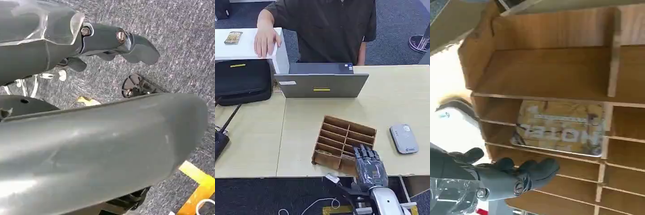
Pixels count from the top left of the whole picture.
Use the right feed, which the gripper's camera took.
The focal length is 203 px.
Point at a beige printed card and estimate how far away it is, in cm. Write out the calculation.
Pixel: (560, 127)
Endpoints: (518, 118), (604, 130)
Span in the image = sqrt((604 - 518)**2 + (130 - 118)**2) = 87 px
True span ~ 5.3 cm
Distance from the camera = focal length * true span / span in the image = 203 * 5.3 / 87 = 12.4 cm
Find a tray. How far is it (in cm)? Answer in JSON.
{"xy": [553, 70], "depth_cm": 15.2}
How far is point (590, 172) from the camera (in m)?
0.175
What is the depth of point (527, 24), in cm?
16.2
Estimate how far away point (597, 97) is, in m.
0.126
